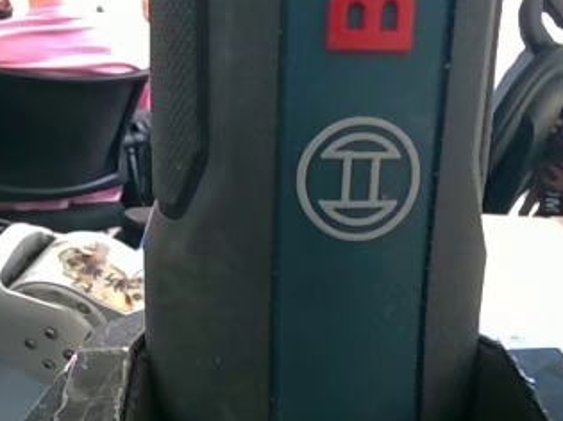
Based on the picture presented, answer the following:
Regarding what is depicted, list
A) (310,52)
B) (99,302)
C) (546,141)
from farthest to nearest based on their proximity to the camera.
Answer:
(546,141) > (99,302) > (310,52)

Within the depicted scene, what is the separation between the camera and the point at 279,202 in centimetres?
6.5

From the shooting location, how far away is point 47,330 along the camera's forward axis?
273 millimetres

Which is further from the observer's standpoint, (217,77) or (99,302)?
(99,302)

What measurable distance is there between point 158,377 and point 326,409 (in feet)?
0.064

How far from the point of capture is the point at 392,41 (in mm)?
63

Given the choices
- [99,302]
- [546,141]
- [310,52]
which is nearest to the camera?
[310,52]

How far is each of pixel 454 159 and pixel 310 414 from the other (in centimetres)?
2.9

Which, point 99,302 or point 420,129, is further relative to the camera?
point 99,302

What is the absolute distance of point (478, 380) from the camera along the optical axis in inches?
3.20

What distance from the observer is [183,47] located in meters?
0.066

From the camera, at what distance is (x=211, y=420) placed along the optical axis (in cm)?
7.3

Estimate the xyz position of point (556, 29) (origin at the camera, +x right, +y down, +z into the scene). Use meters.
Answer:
(0.380, -0.249, 0.995)

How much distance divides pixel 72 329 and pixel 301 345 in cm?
22.0

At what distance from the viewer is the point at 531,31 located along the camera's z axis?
95.9cm

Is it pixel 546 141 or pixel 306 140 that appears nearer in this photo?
pixel 306 140

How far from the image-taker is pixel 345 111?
0.064 metres

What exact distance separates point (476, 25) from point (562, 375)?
37mm

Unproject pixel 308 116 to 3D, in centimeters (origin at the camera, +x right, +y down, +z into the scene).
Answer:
(0.2, -0.8, 6.3)

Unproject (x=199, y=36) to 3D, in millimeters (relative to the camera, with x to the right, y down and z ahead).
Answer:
(-8, -16, 65)

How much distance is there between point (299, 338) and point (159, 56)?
3.1cm

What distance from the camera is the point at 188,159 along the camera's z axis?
0.068 m
